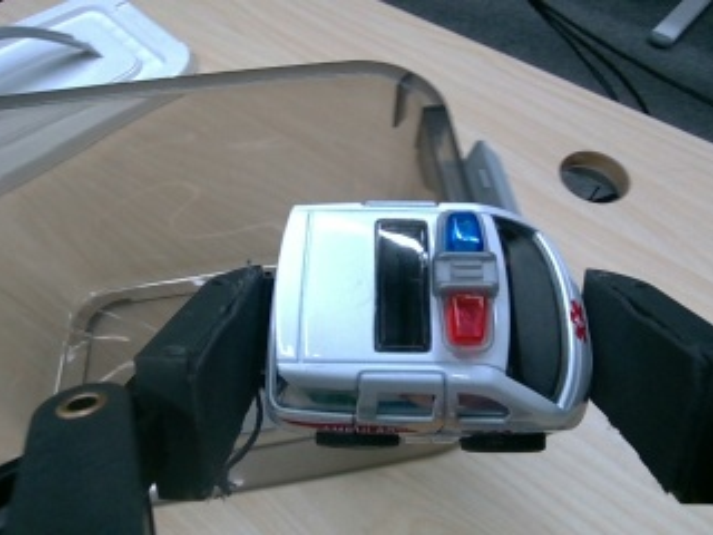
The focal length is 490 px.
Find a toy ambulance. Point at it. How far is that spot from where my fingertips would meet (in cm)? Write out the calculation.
Where the fingertips would meet: pixel (418, 295), depth ≈ 11.2 cm
Toy ambulance: pixel (426, 319), depth ≈ 7.8 cm
Forward = object depth − fingertip depth = 7.8 − 11.2 = -3.4 cm
Right of the fingertips ≈ -0.1 cm
Down from the fingertips ≈ 0.2 cm
Straight-line distance = √(forward² + right² + down²) = √((-3.4)² + (-0.1)² + 0.2²) = 3.4 cm
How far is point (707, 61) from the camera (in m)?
1.409
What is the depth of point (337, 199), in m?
0.278
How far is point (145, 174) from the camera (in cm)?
24.7
